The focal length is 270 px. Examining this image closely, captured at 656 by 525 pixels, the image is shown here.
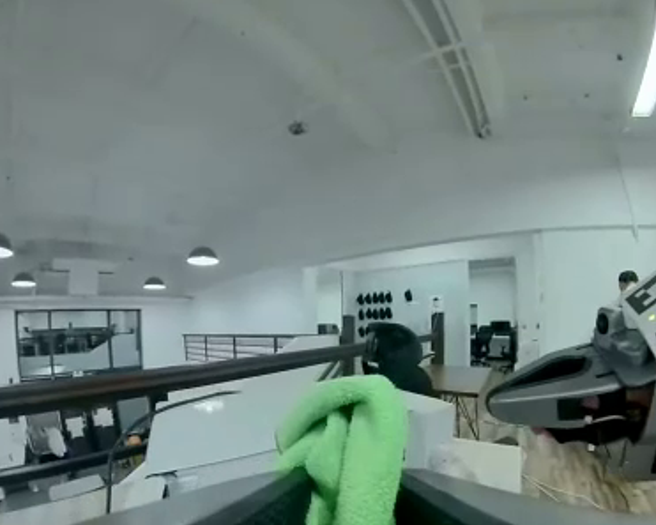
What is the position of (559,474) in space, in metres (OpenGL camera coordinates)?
(1.846, -1.539, -1.211)

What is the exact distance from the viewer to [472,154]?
329.8cm

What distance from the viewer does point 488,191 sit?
10.225 ft

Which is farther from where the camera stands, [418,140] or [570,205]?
[418,140]

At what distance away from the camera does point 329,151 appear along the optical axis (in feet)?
13.386

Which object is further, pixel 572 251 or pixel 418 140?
pixel 418 140

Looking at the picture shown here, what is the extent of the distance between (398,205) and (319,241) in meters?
1.438

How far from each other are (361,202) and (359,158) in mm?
739

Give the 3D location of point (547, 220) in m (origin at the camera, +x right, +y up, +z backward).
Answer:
(2.518, 0.634, -2.645)

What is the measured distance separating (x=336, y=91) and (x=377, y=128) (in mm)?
817

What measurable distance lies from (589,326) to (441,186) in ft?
8.259

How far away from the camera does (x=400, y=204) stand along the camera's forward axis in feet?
12.443

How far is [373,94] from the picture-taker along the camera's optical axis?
3.021m

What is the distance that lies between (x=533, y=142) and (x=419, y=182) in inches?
62.04

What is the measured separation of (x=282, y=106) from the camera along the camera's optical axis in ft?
10.519

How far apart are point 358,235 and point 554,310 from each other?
283.3 centimetres

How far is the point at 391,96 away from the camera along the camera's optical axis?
3.030 metres

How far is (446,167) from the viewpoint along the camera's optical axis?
136.99 inches

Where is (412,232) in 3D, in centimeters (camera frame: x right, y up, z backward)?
(114.9, 43.8, -362.7)

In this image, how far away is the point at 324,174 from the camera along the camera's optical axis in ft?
15.112

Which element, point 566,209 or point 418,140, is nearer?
point 566,209
